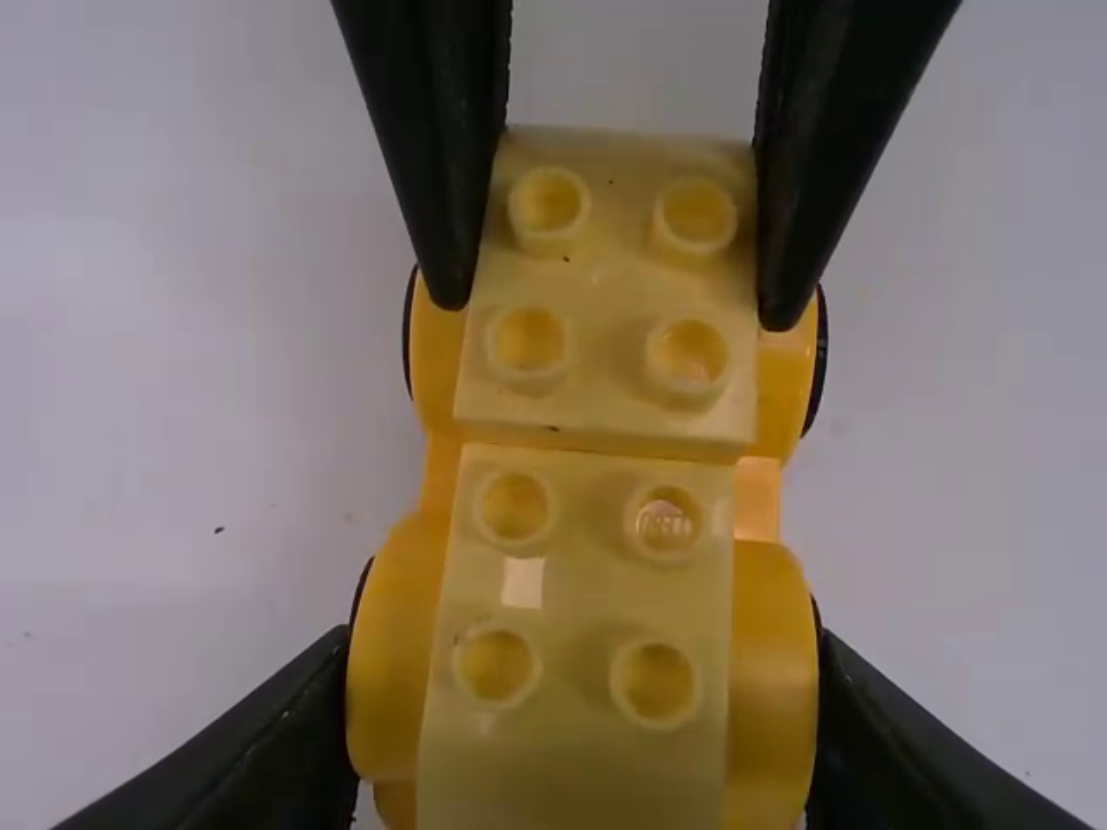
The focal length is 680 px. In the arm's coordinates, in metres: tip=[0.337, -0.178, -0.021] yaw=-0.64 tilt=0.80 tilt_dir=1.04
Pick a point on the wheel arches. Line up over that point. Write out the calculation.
Wheel arches: pixel (402, 657)
Where the gripper would land: (571, 666)
Gap right in the image ≈ -0.017 m
Gap up in the image ≈ 0.001 m
Image right, in the arm's axes = (cos(yaw), sin(yaw)) = (cos(-0.64), sin(-0.64)) = (0.802, -0.597)
Image up, in the arm's axes = (-sin(yaw), cos(yaw)) = (0.597, 0.802)
Move = gap right × image right + gap up × image up = -0.017 × (0.802, -0.597) + 0.001 × (0.597, 0.802) = (-0.013, 0.011) m
Target = tip + move = (0.337, -0.178) + (-0.013, 0.011) = (0.324, -0.167) m
Distance to move = √((-0.013)² + 0.011²) = 0.017 m
Lined up already (within 0.02 m)? 0.017 < 0.02, so yes
